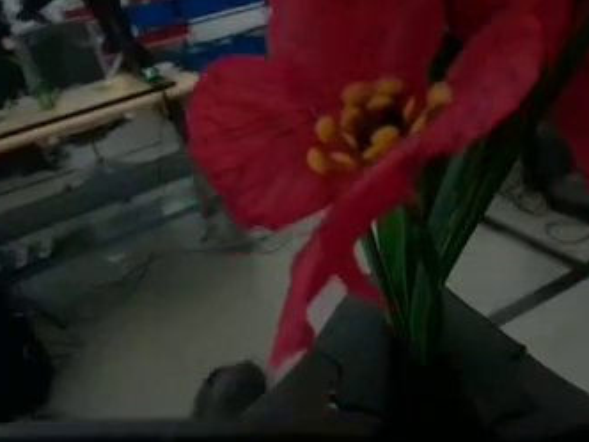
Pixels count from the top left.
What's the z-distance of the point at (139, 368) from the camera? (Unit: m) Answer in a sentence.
Along the camera's viewing axis, the point at (139, 368) is 2.27 m out.
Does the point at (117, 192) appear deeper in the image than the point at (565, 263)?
Yes
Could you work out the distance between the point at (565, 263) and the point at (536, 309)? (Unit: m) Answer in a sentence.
The distance from the point at (565, 263) to the point at (536, 309) is 0.32 m.
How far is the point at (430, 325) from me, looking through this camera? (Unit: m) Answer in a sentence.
Relative to the camera, the point at (430, 325) sits at a depth of 0.08 m.
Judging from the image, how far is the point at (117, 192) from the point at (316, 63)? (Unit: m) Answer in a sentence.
Taking depth into account, the point at (117, 192) and the point at (316, 63) are 2.66 m apart.
